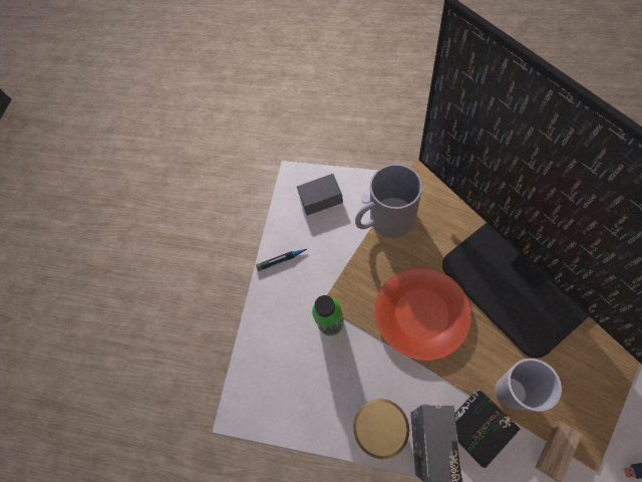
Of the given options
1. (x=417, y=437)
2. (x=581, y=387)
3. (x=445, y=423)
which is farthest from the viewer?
(x=581, y=387)

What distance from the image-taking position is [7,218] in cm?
170.7

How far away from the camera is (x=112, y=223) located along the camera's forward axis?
1647mm

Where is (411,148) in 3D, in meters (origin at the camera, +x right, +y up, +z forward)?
(0.335, 0.342, 1.640)

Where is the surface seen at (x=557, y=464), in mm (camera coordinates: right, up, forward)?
(330, -312, 621)

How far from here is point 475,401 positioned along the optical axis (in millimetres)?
659

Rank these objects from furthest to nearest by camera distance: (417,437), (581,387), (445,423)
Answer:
1. (581,387)
2. (417,437)
3. (445,423)

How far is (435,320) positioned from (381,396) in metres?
0.151

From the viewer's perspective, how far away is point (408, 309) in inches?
29.48

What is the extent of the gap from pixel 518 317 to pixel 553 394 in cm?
15.2

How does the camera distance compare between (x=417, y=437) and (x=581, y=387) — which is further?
(x=581, y=387)

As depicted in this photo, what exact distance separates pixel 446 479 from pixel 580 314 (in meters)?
0.378

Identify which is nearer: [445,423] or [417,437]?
[445,423]

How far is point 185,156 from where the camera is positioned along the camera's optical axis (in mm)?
1736

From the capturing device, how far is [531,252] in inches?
25.92

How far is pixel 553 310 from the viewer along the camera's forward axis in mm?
717

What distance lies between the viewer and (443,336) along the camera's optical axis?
2.366ft

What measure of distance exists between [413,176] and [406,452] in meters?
0.432

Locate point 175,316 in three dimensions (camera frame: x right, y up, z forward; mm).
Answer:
(-483, -250, 1473)

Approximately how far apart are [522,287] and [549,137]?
32.6cm

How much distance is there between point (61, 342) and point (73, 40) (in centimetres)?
143.3

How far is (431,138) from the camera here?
0.690 m
